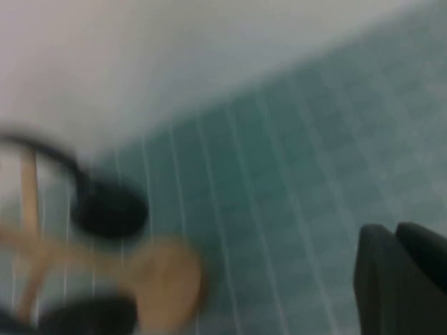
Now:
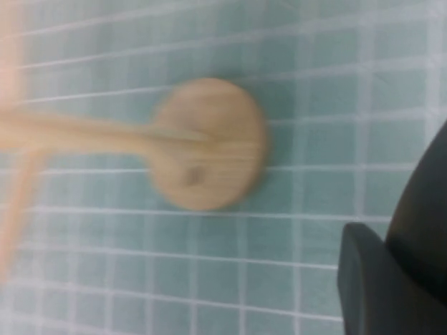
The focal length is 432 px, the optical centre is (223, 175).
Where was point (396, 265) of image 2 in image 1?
on the gripper
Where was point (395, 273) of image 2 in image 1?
on the gripper
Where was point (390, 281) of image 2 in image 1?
on the gripper
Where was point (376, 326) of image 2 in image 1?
on the gripper
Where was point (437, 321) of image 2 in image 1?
on the gripper
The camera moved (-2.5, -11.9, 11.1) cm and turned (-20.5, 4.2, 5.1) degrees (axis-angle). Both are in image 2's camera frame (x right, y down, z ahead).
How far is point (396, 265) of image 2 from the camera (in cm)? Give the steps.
In image 1: it moves with the camera, so can't triangulate
Depth ≈ 9.2 cm
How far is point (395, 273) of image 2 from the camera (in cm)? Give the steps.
In image 1: it moves with the camera, so can't triangulate
Depth ≈ 8.9 cm
